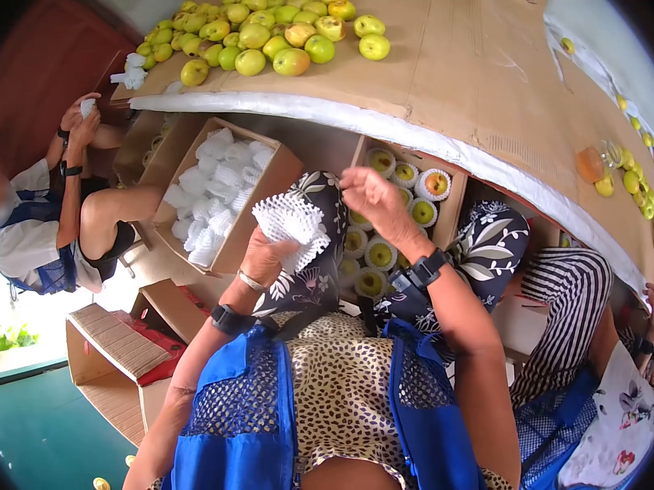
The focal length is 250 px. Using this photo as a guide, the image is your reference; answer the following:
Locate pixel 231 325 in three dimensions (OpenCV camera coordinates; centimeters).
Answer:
(-13.3, 11.3, 32.1)

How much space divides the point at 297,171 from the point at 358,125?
318 millimetres

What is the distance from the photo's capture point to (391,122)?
383 millimetres

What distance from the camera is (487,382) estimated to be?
0.697 ft

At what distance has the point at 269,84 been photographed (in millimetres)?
413

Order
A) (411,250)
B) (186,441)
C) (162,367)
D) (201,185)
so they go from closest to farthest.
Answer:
(186,441), (411,250), (162,367), (201,185)

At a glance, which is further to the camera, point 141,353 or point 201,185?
point 201,185

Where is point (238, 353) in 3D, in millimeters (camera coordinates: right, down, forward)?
(-94, 115, 237)

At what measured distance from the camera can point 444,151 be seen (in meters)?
0.37

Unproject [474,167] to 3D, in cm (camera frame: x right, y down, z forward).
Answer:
(25.0, -13.3, 35.8)

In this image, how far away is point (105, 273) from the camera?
0.61m

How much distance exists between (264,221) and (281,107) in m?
0.24

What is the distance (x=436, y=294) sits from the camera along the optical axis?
0.32 m

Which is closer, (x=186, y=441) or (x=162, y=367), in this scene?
(x=186, y=441)

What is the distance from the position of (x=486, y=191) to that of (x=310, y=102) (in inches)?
24.74

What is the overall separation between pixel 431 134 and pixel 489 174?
0.399 ft

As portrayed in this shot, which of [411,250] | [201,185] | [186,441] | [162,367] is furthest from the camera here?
[201,185]

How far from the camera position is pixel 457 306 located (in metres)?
0.30

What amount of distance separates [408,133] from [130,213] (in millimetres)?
703

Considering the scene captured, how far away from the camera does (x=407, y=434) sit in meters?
0.15

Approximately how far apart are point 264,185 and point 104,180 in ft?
2.87

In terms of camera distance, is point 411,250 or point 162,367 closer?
point 411,250

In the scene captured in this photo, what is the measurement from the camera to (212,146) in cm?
64.3
